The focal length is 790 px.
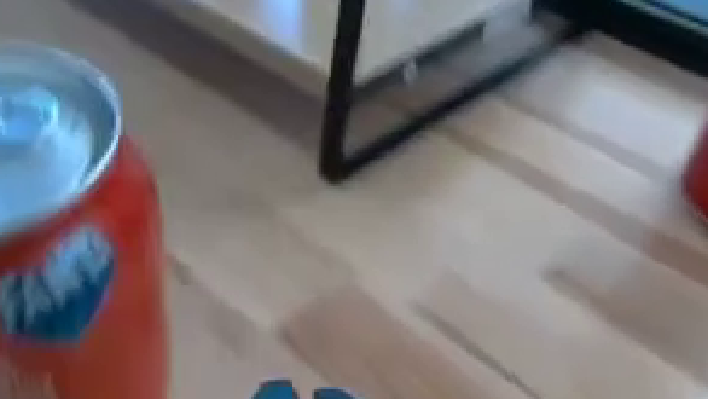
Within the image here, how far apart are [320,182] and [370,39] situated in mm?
59

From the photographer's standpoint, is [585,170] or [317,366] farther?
[585,170]

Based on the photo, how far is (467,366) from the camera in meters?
0.256

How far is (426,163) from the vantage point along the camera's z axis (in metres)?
0.339

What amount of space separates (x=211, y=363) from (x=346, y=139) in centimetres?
10.7

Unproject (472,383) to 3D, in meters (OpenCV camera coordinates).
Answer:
(0.037, 0.058, 0.251)

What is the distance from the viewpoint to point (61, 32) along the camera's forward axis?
39.1 centimetres

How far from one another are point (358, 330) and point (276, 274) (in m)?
0.037

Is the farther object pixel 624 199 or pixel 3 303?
pixel 624 199

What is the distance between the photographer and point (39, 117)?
12.1 cm

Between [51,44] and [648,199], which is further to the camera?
[51,44]

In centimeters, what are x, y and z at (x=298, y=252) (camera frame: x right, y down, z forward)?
(-2.1, 2.0, 28.8)

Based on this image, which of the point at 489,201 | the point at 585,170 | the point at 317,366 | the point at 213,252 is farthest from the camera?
the point at 585,170

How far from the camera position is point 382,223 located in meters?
0.307

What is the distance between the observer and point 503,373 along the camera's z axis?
25.6cm

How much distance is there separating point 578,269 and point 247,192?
0.128 m

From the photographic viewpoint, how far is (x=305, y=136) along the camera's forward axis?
1.132 ft

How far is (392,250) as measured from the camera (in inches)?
11.61

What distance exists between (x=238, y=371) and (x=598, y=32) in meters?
0.296

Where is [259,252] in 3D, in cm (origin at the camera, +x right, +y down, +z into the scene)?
(-3.5, 2.0, 28.5)

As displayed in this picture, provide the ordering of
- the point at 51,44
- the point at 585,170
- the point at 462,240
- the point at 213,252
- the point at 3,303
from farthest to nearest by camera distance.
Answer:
the point at 51,44 > the point at 585,170 > the point at 462,240 > the point at 213,252 > the point at 3,303

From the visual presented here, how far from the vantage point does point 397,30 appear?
12.94 inches

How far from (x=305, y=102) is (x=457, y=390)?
166mm
